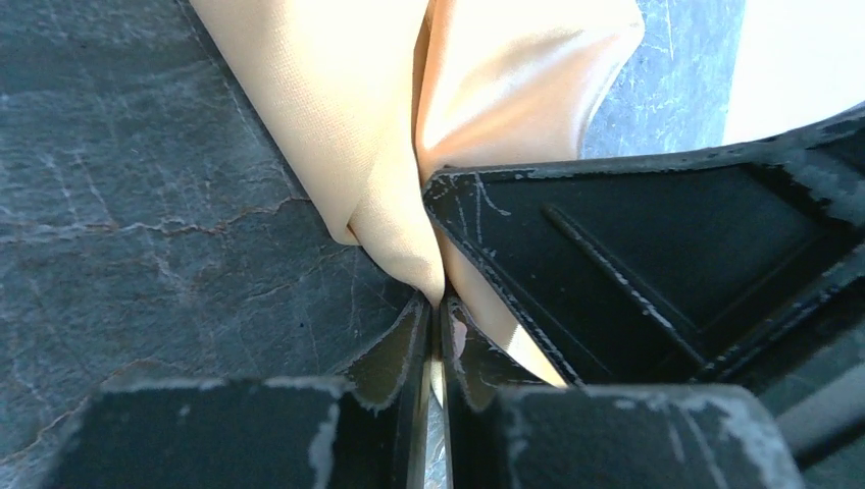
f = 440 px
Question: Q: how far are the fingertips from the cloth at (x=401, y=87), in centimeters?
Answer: 6.9cm

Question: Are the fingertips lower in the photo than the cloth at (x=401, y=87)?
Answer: yes

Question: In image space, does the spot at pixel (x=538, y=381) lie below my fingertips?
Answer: yes

